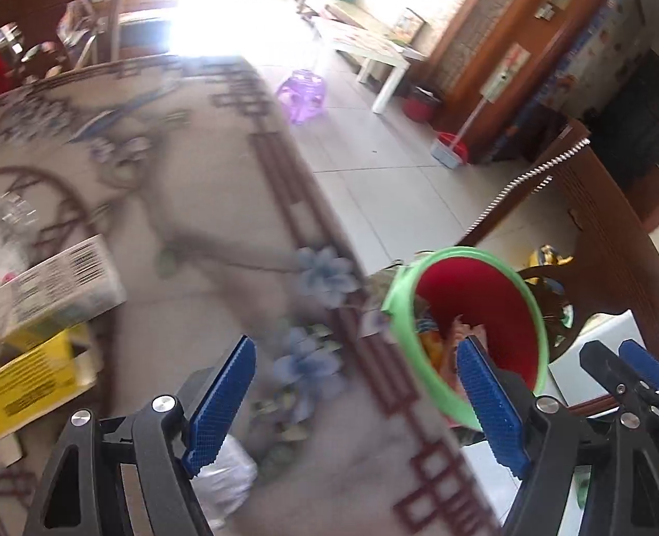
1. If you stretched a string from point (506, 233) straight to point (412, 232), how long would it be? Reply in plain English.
The distance is about 79 centimetres.
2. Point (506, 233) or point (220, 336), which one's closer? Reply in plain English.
Should be point (220, 336).
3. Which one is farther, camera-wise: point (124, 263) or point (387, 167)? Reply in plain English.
Point (387, 167) is further away.
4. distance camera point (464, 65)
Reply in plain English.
180 centimetres from the camera.
